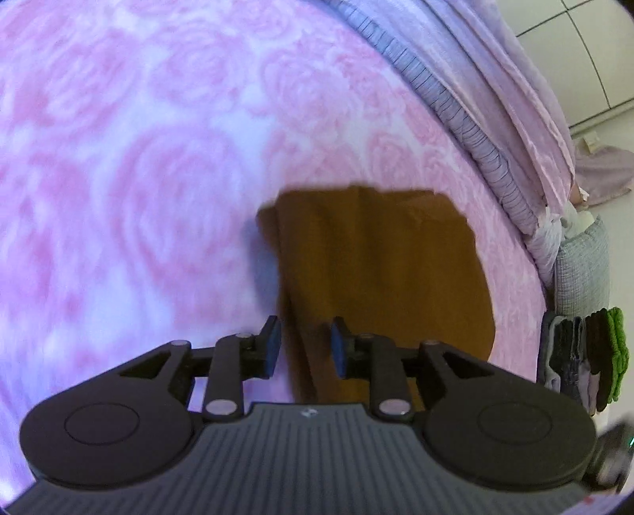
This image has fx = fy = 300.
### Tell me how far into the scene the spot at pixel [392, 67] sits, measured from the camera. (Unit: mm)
The camera is 453mm from the spot at pixel [392, 67].

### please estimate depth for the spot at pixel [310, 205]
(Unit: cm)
Depth: 18.3cm.

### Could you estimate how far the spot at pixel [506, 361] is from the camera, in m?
Around 0.458m.

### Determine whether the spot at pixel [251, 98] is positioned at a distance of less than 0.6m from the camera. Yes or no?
Yes.

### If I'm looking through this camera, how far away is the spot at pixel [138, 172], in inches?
The depth is 6.1in.

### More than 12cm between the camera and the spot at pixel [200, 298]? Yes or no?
Yes.

